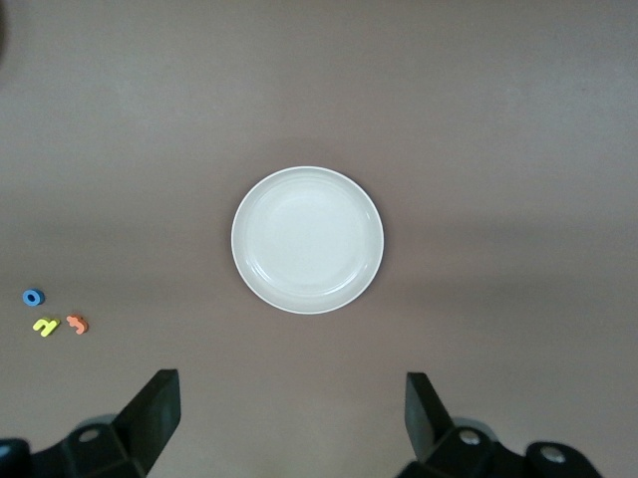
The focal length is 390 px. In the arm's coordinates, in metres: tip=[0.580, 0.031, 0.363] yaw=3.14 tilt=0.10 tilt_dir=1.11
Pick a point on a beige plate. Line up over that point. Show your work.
Beige plate: pixel (307, 239)
Spot straight below the gripper: (322, 229)
Error right in the picture: about -0.022 m
Error up in the picture: about -0.014 m
Picture right, in the arm's axes = (cos(yaw), sin(yaw)) = (cos(3.14), sin(3.14)) = (-1.000, 0.002)
Picture up, in the arm's axes = (-sin(yaw), cos(yaw)) = (-0.002, -1.000)
Move = error right * picture right + error up * picture up = -0.022 * (-1.000, 0.002) + (-0.014) * (-0.002, -1.000) = (0.022, 0.014) m
Target = tip + move = (0.580, 0.031) + (0.022, 0.014) = (0.602, 0.045) m
Distance to move = sqrt(0.022^2 + 0.014^2) = 0.026 m
Lined up before moving (within 0.02 m)? 0.026 >= 0.02, so no
